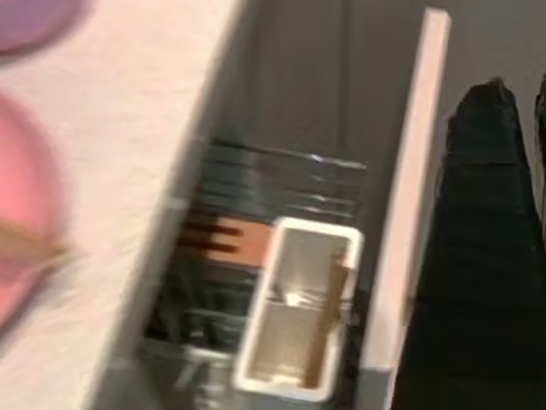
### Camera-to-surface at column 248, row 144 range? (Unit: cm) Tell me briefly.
Somewhere near 86.1cm.

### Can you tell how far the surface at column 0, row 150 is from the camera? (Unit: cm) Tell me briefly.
Its depth is about 46.9cm.

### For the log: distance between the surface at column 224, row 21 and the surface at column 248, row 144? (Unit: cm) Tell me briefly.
The distance is about 32.9cm.

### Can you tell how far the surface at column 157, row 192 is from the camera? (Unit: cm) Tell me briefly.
It's roughly 47.4cm from the lens.

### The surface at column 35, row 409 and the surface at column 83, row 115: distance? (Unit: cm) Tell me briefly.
Just about 16.7cm.

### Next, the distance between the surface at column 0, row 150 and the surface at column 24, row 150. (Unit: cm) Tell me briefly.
Straight line: 1.2cm.

